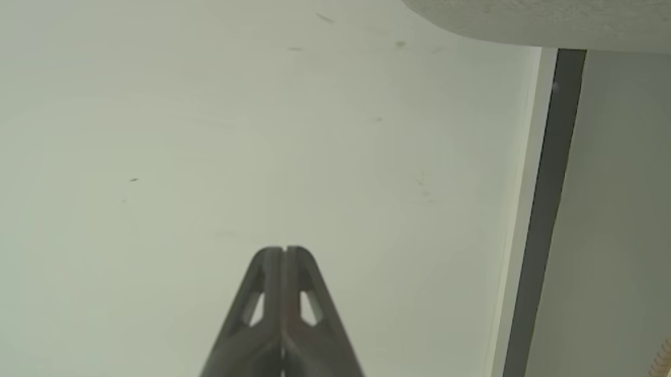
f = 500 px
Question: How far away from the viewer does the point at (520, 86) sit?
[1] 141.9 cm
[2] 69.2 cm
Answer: 2

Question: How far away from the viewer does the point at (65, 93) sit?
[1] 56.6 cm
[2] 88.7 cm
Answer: 1

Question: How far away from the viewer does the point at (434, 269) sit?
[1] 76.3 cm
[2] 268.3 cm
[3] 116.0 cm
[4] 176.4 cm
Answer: 1

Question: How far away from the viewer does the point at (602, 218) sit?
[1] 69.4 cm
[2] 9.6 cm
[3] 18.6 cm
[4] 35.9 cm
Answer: 1

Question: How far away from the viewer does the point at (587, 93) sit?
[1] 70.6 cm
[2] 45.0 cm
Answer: 1

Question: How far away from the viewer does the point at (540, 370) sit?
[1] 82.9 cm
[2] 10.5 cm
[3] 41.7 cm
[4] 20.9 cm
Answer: 1

